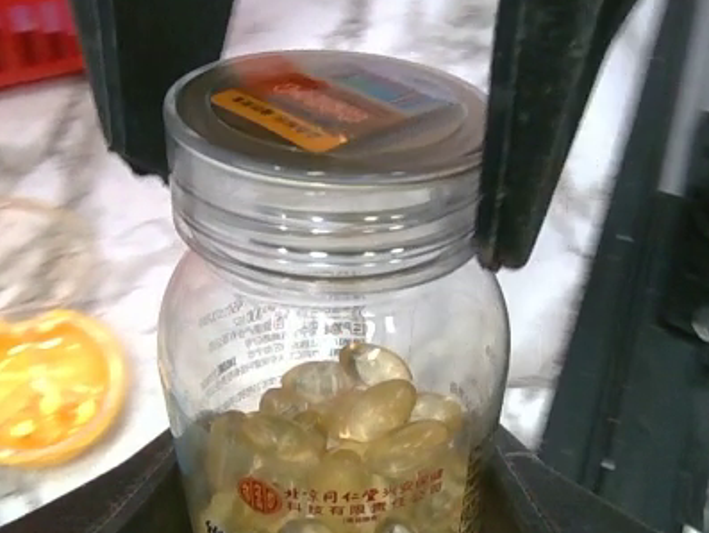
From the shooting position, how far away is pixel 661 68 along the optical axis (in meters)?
0.546

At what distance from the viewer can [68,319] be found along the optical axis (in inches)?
12.71

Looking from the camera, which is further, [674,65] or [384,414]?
[674,65]

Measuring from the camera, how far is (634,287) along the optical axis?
417 mm

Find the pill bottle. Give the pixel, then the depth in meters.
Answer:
[333, 439], 0.083 meters

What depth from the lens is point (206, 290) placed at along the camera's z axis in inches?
3.26

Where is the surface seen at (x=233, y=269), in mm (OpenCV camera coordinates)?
(-13, 0, 76)

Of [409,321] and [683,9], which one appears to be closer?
[409,321]

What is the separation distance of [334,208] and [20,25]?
0.374 metres

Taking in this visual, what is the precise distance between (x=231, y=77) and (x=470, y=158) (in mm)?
31

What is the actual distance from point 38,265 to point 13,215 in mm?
35

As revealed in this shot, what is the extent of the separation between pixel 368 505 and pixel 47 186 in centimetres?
34.7

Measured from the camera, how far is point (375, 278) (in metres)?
0.075

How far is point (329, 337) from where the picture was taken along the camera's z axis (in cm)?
7.9

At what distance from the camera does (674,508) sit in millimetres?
336

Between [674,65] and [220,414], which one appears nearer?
[220,414]

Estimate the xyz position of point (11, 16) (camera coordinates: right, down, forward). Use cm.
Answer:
(-17.5, -12.6, 37.4)

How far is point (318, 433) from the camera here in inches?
3.27
